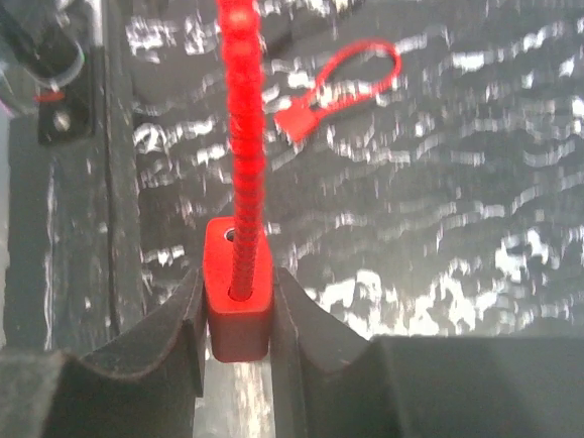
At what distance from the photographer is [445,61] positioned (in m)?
0.43

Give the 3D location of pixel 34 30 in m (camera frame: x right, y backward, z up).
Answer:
(-0.251, -0.401, 0.184)

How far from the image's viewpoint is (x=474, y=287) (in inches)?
14.46

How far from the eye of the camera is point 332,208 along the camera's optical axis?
0.40 metres

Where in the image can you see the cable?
(244, 104)

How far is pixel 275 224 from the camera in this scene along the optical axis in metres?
0.41

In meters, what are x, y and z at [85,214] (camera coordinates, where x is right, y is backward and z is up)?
(-0.219, -0.442, 0.005)

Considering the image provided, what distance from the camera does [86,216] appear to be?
441 millimetres

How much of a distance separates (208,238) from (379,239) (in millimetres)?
281

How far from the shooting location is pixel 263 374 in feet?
1.20

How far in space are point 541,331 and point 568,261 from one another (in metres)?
0.06

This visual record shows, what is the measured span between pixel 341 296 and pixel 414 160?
0.14 meters

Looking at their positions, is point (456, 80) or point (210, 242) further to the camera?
point (456, 80)

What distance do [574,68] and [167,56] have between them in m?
0.40

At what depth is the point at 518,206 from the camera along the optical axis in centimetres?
38.2

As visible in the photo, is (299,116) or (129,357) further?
(299,116)

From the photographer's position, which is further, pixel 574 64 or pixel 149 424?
pixel 574 64

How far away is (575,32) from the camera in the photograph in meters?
0.42
